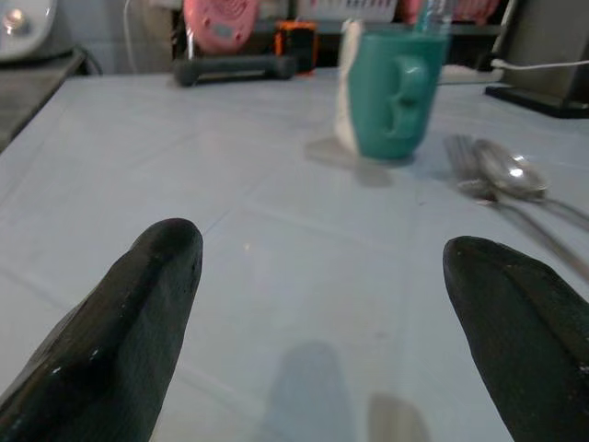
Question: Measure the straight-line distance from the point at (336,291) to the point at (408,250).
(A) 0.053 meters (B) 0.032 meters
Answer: A

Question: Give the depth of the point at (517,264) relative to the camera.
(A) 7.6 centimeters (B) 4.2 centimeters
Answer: A

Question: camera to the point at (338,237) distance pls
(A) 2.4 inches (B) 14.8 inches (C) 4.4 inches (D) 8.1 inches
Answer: D

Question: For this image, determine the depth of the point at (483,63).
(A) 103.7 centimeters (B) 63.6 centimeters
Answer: B

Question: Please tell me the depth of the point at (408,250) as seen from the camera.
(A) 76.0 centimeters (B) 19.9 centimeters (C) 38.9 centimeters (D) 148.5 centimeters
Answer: B

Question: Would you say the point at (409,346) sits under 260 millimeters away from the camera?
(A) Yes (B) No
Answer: A

